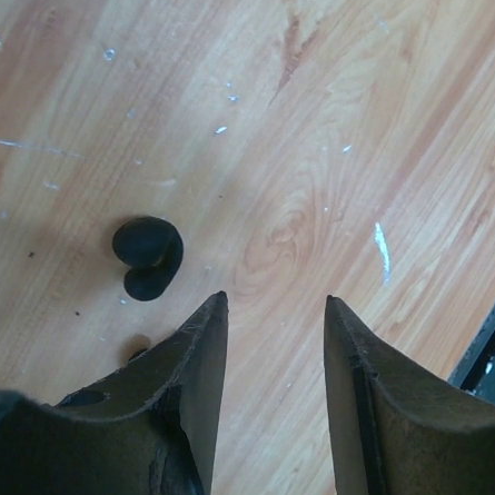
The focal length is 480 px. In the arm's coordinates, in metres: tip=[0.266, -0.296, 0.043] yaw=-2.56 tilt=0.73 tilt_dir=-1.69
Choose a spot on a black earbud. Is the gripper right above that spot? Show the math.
Black earbud: at (145, 243)
Where the gripper would land: (228, 266)
Offset right in the image ≈ -0.032 m
Offset up in the image ≈ 0.016 m
Image right, in the arm's axes = (cos(yaw), sin(yaw)) = (cos(-2.56), sin(-2.56)) = (-0.836, -0.549)
Image up, in the arm's axes = (-sin(yaw), cos(yaw)) = (0.549, -0.836)
Move = offset right × image right + offset up × image up = -0.032 × (-0.836, -0.549) + 0.016 × (0.549, -0.836) = (0.036, 0.004) m
Target = tip + move = (0.266, -0.296) + (0.036, 0.004) = (0.302, -0.292) m
Distance to move = √(0.036² + 0.004²) = 0.036 m
Lined up (within 0.02 m)? 0.036 ≥ 0.02, so no
